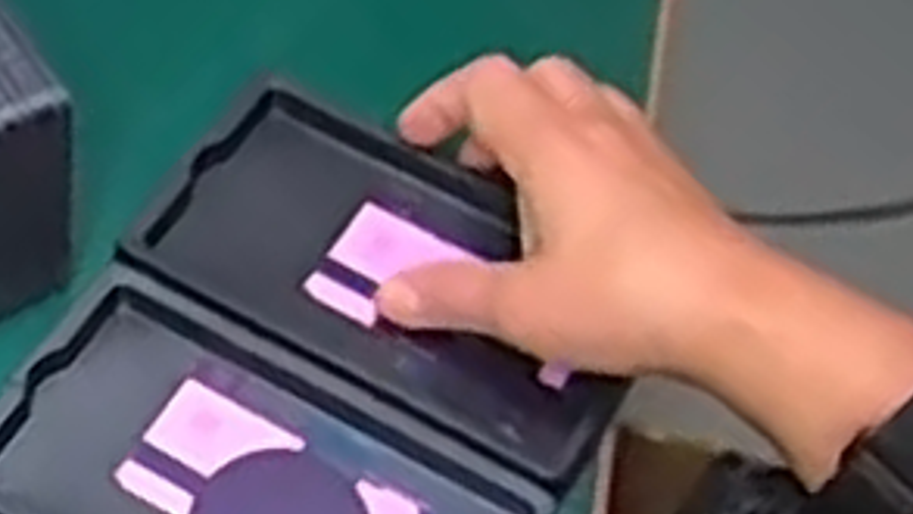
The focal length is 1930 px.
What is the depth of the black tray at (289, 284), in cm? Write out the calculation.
Opposite edges: (188, 155), (625, 394)
Actual span ≈ 16.0 cm
Apparent span = √((625 − 188)² + (394 − 155)²) = 498 px
Distance from the camera = focal length × actual span ÷ apparent span = 1930 × 16.0 ÷ 498 = 62.0 cm
